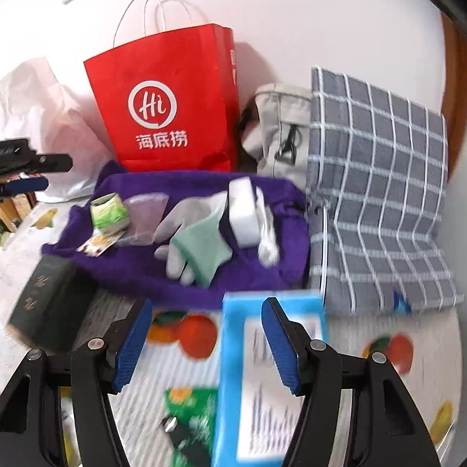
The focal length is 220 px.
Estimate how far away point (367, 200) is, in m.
0.240
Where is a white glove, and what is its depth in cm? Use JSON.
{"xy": [189, 211], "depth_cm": 26.0}
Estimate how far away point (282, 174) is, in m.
0.318
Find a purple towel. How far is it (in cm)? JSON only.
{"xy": [237, 274], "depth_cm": 25.0}
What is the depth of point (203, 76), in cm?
24.2
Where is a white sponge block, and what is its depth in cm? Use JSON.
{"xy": [243, 219], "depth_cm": 24.7}
